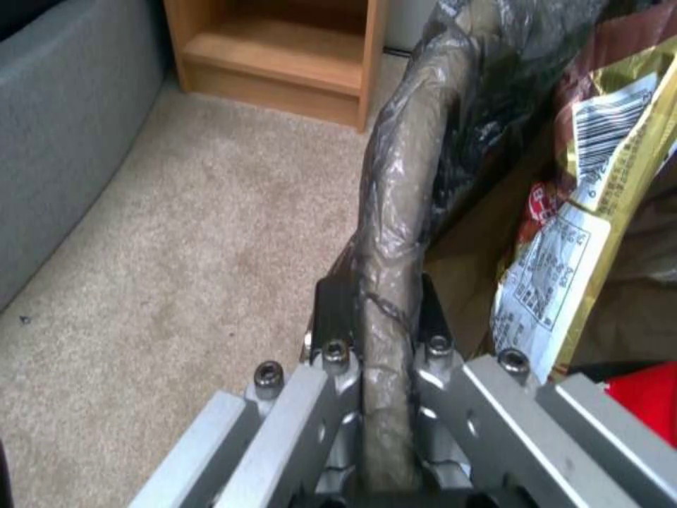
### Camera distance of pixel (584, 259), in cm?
Looks like 12.9 centimeters.

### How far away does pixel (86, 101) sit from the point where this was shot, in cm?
It's roughly 51.0 centimeters from the lens.

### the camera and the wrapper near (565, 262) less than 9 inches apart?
yep

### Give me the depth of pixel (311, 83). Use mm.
Roughly 697 millimeters.

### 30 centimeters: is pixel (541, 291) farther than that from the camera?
nope

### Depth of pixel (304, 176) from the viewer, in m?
I'd say 0.618 meters.

